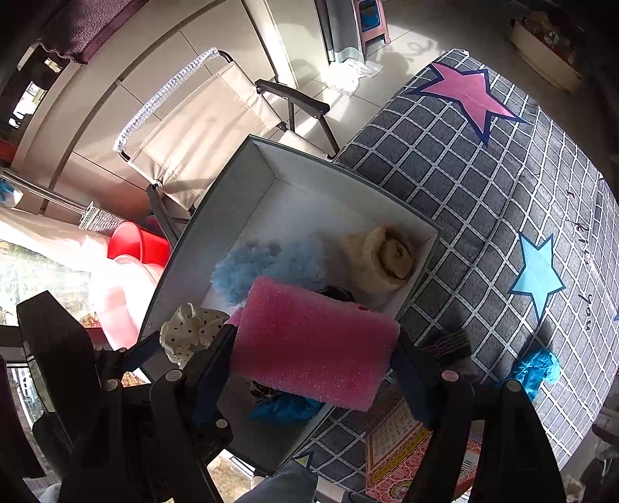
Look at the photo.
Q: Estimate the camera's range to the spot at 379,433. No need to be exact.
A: Estimated at 17 cm.
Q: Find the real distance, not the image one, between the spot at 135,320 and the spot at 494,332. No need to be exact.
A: It comes to 93 cm.
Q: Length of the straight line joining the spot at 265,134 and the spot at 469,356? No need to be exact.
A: Just about 77 cm.
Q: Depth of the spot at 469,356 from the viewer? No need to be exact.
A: Roughly 20 cm from the viewpoint.
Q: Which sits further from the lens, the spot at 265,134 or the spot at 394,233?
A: The spot at 265,134 is further.
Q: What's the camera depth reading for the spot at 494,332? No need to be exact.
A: I'd estimate 23 cm.
